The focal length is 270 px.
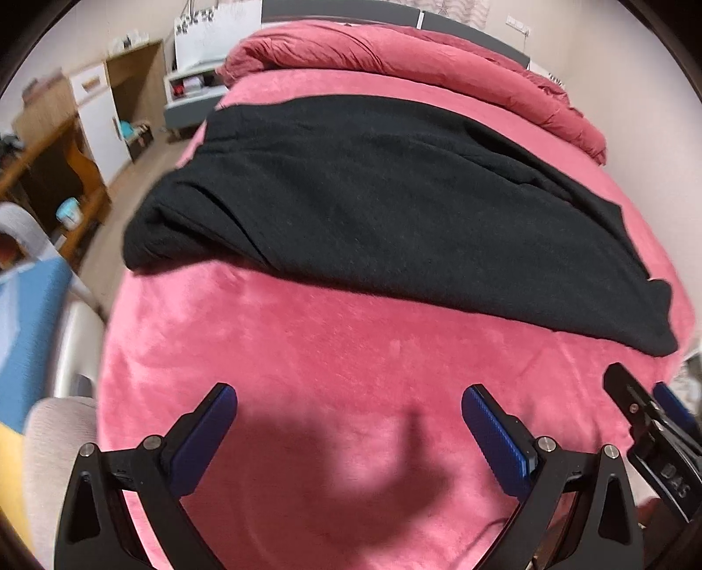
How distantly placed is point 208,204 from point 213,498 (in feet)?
0.710

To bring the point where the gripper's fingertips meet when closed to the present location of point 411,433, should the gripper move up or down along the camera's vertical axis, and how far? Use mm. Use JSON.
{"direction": "down", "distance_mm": 54}

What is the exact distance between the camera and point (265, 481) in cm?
13.8

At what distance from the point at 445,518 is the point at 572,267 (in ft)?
0.915

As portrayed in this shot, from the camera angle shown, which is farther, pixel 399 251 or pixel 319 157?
pixel 319 157

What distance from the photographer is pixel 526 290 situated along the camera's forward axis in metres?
0.205

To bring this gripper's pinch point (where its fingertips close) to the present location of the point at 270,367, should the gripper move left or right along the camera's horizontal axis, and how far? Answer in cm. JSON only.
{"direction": "left", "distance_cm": 5.4}

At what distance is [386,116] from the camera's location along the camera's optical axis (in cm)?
32.1

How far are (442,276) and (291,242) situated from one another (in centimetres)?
11.8

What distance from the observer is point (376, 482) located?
14.5 centimetres

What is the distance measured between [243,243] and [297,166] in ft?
0.316

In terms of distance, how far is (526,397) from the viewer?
182 mm

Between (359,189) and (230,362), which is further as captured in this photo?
(359,189)

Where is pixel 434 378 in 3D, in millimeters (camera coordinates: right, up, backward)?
(64, -56, -187)

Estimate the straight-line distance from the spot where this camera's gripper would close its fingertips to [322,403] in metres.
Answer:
0.054

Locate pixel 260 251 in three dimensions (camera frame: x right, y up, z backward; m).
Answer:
(-0.067, 0.039, -0.197)

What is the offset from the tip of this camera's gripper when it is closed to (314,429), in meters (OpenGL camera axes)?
(-0.021, -0.048, -0.030)

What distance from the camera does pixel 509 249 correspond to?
0.728ft

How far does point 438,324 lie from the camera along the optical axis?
209mm

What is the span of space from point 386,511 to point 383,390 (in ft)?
0.285

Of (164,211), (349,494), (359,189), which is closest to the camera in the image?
(349,494)

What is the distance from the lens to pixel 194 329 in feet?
0.607

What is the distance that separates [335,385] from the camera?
17.8cm

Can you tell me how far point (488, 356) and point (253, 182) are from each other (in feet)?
0.817

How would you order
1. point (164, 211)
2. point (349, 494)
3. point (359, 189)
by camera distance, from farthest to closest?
point (359, 189), point (164, 211), point (349, 494)

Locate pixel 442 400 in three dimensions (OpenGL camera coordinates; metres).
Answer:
(0.068, -0.071, -0.179)

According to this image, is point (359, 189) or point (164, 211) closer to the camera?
point (164, 211)
